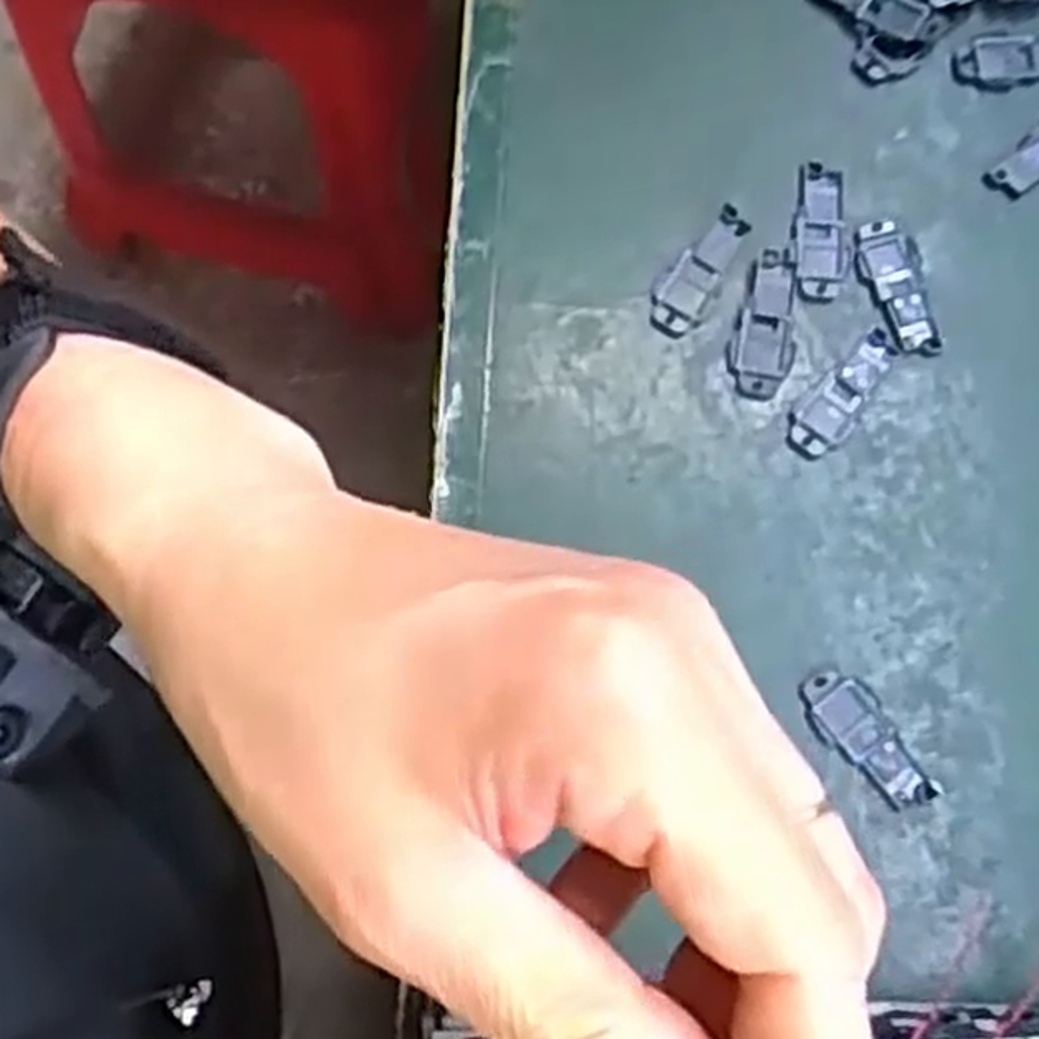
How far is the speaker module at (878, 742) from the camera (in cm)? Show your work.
Edge pixels: (816, 674), (910, 809)
True size: about 4.1 cm
Apparent size = sqrt((910 - 816)^2 + (809 - 674)^2) = 165 px
Focal length: about 1280 px
Depth = focal length * true size / apparent size = 1280 * 4.1 / 165 = 31.8 cm
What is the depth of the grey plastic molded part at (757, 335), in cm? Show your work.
Edge pixels: (786, 255), (743, 398)
True size: about 4.1 cm
Apparent size = sqrt((786 - 743)^2 + (398 - 255)^2) = 149 px
Depth = focal length * true size / apparent size = 1280 * 4.1 / 149 = 35.2 cm
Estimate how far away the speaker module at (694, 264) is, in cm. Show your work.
Edge pixels: (734, 205), (661, 333)
True size: about 4.0 cm
Apparent size = sqrt((734 - 661)^2 + (333 - 205)^2) = 147 px
Depth = focal length * true size / apparent size = 1280 * 4.0 / 147 = 34.8 cm
